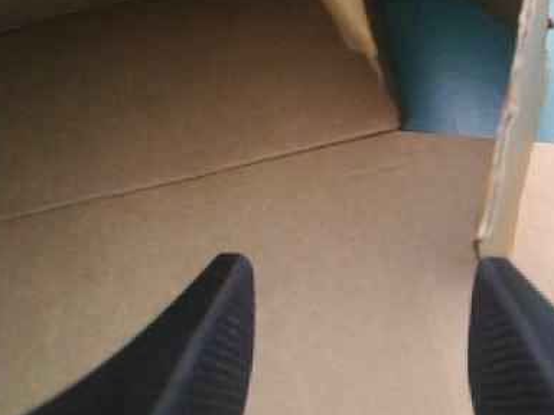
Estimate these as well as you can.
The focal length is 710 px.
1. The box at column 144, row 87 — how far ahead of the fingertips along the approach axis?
Approximately 21.0 centimetres.
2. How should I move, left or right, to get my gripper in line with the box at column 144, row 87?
Left.
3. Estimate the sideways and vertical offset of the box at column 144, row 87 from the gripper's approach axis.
Left 9.8 centimetres, down 2.9 centimetres.
